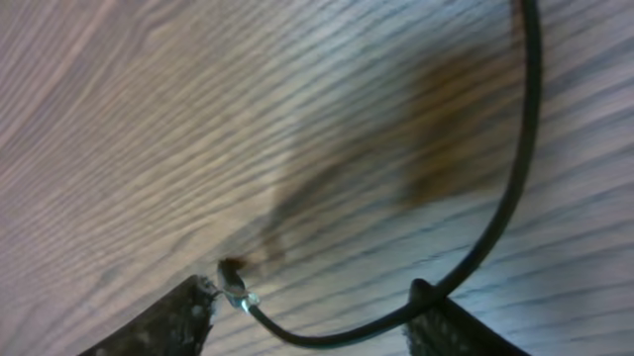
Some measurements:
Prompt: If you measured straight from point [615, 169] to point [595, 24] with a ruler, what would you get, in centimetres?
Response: Approx. 4.2 centimetres.

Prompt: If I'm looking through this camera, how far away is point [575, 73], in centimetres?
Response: Approx. 8.9 centimetres.

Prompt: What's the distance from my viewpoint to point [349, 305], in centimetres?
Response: Approx. 14.1 centimetres.

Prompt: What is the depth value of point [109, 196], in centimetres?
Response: Approx. 17.2 centimetres.

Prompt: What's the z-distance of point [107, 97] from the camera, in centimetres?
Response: Approx. 15.0 centimetres.

